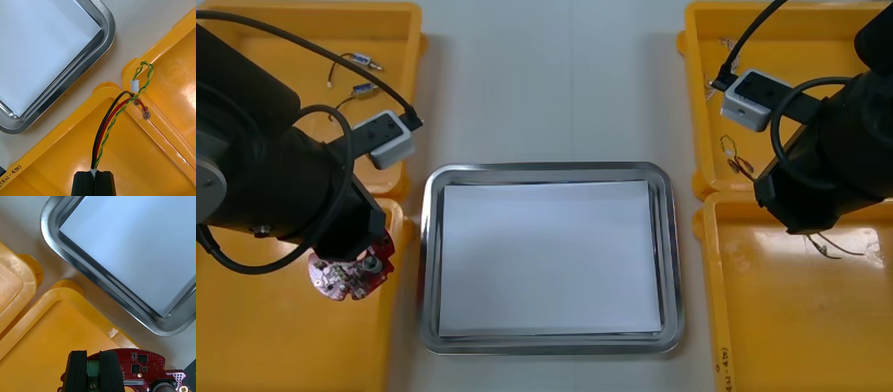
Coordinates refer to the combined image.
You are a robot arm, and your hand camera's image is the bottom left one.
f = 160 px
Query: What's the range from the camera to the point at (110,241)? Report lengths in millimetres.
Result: 220mm
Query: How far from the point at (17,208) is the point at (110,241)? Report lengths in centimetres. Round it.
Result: 13cm
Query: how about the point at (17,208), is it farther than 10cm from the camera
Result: Yes
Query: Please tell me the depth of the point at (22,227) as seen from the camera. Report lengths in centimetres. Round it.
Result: 20cm
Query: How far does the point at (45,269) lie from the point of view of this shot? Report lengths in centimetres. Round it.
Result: 22cm
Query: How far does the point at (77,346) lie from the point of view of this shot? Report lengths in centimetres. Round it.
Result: 27cm
